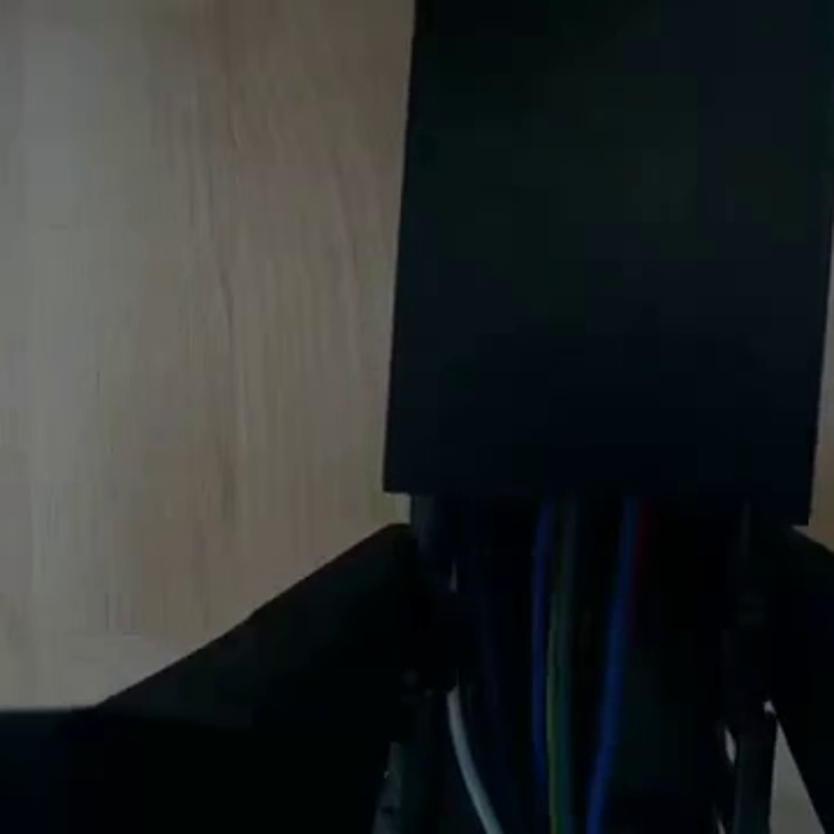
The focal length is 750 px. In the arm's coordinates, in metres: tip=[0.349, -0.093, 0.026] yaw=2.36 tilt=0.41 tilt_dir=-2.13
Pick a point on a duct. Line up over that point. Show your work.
Duct: at (432, 578)
Going straight down, the gripper lands at: (587, 555)
Gap right in the picture ≈ -0.021 m
Gap up in the picture ≈ -0.002 m
Picture right, in the arm's axes = (cos(yaw), sin(yaw)) = (cos(2.36), sin(2.36)) = (-0.710, 0.704)
Picture up, in the arm's axes = (-sin(yaw), cos(yaw)) = (-0.704, -0.710)
Move = gap right * picture right + gap up * picture up = -0.021 * (-0.710, 0.704) + (-0.002) * (-0.704, -0.710) = (0.016, -0.013) m
New position = tip + move = (0.349, -0.093) + (0.016, -0.013) = (0.365, -0.106) m
Length of the move = sqrt(0.016^2 + (-0.013)^2) = 0.021 m
Lined up before moving (within 0.02 m)? 0.021 >= 0.02, so no
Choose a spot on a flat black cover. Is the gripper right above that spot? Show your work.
Flat black cover: at (617, 232)
Going straight down, the gripper lands at: (587, 555)
Gap right in the picture ≈ 0.004 m
Gap up in the picture ≈ 0.041 m
Picture right, in the arm's axes = (cos(yaw), sin(yaw)) = (cos(2.36), sin(2.36)) = (-0.710, 0.704)
Picture up, in the arm's axes = (-sin(yaw), cos(yaw)) = (-0.704, -0.710)
Move = gap right * picture right + gap up * picture up = 0.004 * (-0.710, 0.704) + 0.041 * (-0.704, -0.710) = (-0.032, -0.026) m
New position = tip + move = (0.349, -0.093) + (-0.032, -0.026) = (0.317, -0.119) m
Length of the move = sqrt((-0.032)^2 + (-0.026)^2) = 0.041 m
Lined up (within 0.02 m)? 0.041 >= 0.02, so no
